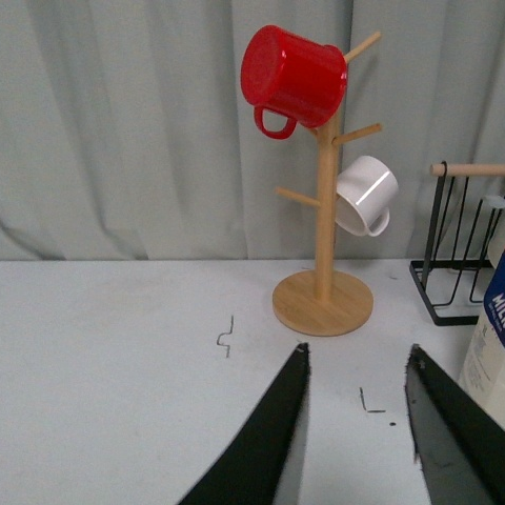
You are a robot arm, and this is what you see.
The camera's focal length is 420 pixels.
the small white cup at pixel (367, 186) ahead of fingertips along the gripper's axis	0.364m.
the round wooden stand at pixel (299, 310) fingertip range	0.403m.
lateral correction for the small white cup at pixel (367, 186)	Right.
